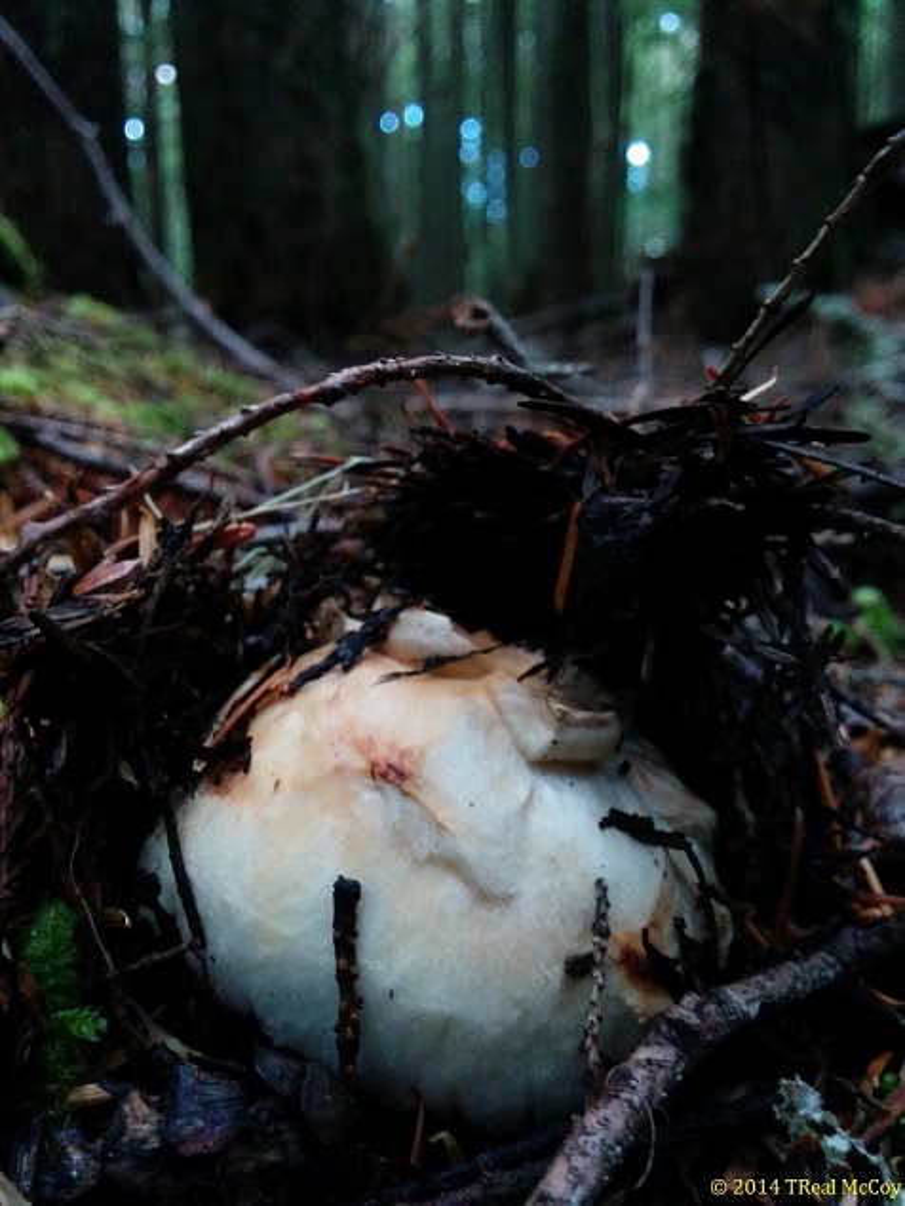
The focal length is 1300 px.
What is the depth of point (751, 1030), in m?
0.209
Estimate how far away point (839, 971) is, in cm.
21.9
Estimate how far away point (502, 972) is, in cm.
20.3
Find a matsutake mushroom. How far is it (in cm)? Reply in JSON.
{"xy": [445, 872], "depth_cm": 20.8}
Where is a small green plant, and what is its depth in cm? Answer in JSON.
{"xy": [59, 1005], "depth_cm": 20.8}
